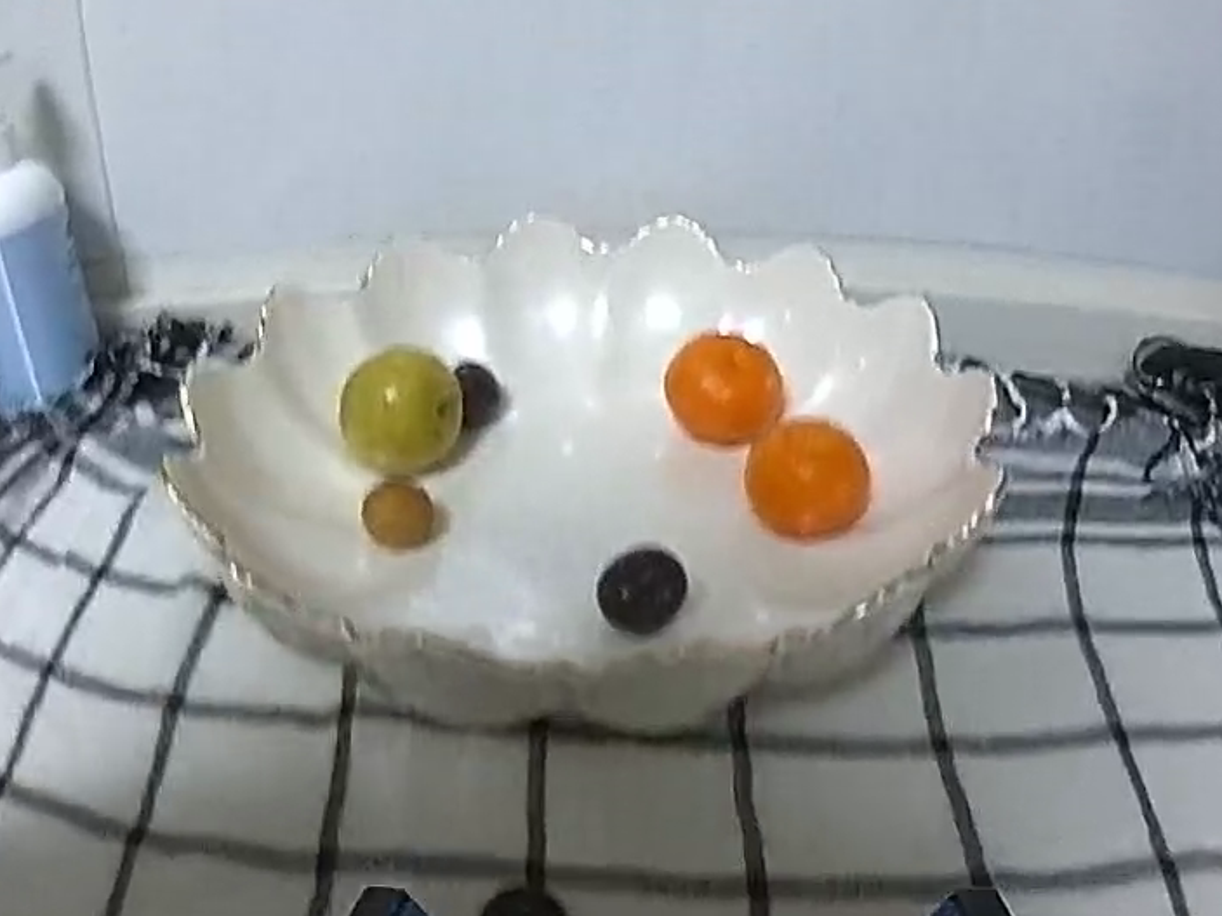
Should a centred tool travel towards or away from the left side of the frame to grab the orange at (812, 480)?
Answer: Away from
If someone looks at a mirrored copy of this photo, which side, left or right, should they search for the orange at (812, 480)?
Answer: Left
